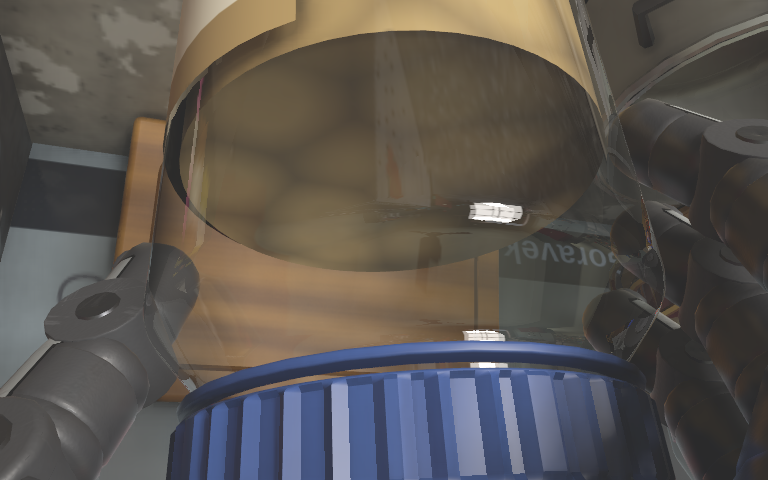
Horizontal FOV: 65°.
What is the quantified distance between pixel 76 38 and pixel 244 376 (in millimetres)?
397

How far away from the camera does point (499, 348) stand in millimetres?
78

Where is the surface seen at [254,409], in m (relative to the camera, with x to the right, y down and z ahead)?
(-0.017, 0.023, 0.080)

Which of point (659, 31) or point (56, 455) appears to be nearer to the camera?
point (56, 455)

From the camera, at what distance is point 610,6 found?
35.4 cm

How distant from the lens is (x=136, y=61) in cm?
42.0

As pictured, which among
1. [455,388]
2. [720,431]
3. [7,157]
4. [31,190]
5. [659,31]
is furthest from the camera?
[31,190]

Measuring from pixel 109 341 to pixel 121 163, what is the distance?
0.45m

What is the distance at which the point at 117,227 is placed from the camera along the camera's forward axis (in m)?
0.49

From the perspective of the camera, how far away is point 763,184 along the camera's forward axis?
8.5 centimetres

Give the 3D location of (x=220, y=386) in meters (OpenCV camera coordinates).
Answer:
(-0.023, 0.021, 0.086)

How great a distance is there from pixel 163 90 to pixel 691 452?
43.1 cm

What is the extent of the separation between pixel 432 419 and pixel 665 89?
1.539 feet

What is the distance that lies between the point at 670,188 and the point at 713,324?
2.4 centimetres

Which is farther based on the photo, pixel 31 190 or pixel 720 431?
pixel 31 190

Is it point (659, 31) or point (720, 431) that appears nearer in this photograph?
point (720, 431)

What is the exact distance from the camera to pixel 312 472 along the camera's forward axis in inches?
2.89

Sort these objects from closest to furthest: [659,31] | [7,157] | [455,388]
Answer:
[455,388] < [659,31] < [7,157]

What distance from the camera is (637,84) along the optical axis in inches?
12.49

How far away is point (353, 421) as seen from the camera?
0.07 meters

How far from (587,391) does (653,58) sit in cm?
28.8

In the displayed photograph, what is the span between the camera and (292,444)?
7.5 cm

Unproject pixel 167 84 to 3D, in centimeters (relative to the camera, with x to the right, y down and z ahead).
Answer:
(-16.0, -11.5, 44.2)
